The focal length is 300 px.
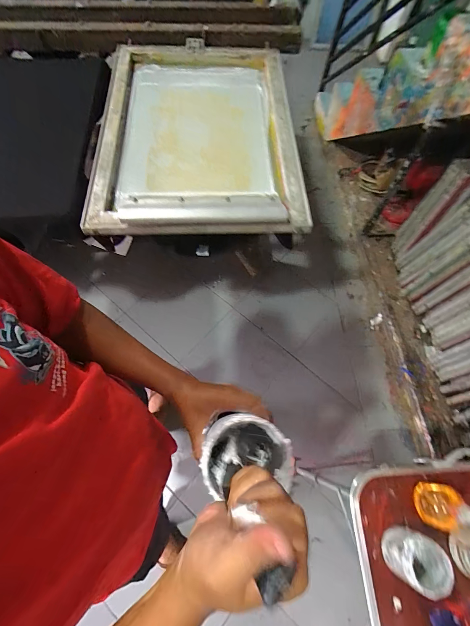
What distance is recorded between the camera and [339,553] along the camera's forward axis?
1.153 meters

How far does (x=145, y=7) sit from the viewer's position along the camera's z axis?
0.893 metres

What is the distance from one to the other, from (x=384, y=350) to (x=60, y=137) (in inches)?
61.81

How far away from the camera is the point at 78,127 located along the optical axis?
96.8cm

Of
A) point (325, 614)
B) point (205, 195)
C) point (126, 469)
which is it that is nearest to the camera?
point (126, 469)

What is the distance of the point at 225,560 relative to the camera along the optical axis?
6.83 inches

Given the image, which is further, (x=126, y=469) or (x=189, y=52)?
(x=189, y=52)

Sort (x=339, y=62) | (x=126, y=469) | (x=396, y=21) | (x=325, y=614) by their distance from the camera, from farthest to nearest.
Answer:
1. (x=339, y=62)
2. (x=396, y=21)
3. (x=325, y=614)
4. (x=126, y=469)

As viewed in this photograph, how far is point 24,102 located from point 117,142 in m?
0.464

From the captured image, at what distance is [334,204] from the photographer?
6.010 ft

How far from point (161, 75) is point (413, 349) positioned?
151.4 cm

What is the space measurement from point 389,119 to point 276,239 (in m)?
0.779

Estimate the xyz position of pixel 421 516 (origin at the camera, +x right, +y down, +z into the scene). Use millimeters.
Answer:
(393, 430, 629)

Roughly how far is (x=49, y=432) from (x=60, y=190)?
1026mm

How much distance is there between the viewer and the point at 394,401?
1.400 metres

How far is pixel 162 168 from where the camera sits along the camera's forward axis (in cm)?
71.4

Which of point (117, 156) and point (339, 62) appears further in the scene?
point (339, 62)

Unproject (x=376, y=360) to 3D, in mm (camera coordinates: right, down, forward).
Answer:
(698, 233, 1468)

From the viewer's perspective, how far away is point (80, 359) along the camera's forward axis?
39.9cm

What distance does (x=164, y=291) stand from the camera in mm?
1666

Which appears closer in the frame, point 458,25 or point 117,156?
point 117,156

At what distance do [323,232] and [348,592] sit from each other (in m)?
1.724

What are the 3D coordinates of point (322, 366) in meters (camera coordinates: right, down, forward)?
(0.431, 0.264, 1.468)
